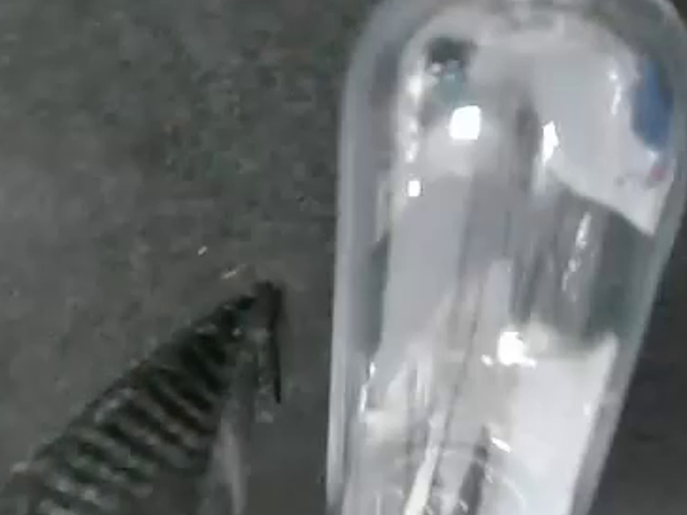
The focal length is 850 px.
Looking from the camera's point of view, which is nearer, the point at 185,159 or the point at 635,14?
the point at 635,14

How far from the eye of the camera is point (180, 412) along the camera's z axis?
0.11 metres

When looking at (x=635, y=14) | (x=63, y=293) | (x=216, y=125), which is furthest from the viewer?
(x=63, y=293)

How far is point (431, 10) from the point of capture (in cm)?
10.9

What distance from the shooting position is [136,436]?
0.10 meters

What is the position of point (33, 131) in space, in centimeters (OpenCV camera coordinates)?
(-4.9, -2.0, 13.6)

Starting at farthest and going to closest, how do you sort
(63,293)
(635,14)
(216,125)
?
(63,293)
(216,125)
(635,14)

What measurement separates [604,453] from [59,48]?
116mm

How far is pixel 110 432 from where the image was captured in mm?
102

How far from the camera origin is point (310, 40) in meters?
0.12

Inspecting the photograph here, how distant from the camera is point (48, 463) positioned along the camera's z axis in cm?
9.7

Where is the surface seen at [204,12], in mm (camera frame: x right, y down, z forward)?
(-20, -35, 120)

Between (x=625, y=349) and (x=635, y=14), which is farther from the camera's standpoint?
(x=625, y=349)

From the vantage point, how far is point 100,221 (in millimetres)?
145

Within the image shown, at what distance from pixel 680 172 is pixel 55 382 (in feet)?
0.39

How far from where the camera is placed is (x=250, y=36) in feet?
0.40

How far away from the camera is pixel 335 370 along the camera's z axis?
0.494ft

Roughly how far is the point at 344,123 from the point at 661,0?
47 mm

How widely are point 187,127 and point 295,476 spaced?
78 millimetres

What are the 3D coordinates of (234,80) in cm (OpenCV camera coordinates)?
(-1.6, -2.6, 12.6)

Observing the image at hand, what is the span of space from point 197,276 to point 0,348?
4.5 cm

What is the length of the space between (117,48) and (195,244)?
3.5 centimetres

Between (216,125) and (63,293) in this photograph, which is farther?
(63,293)
